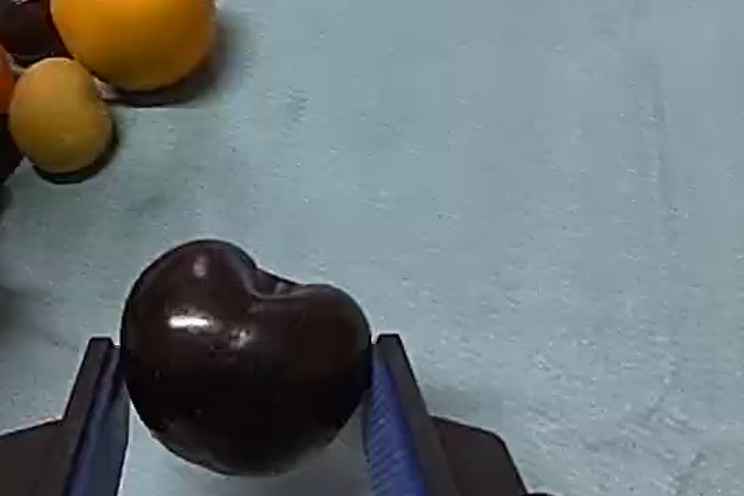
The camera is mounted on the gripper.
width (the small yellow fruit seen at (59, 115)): 2.5 centimeters
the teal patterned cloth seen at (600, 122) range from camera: 18.1 centimeters
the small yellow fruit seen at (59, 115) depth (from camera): 20.1 centimeters
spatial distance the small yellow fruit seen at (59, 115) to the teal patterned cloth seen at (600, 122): 12.8 centimeters
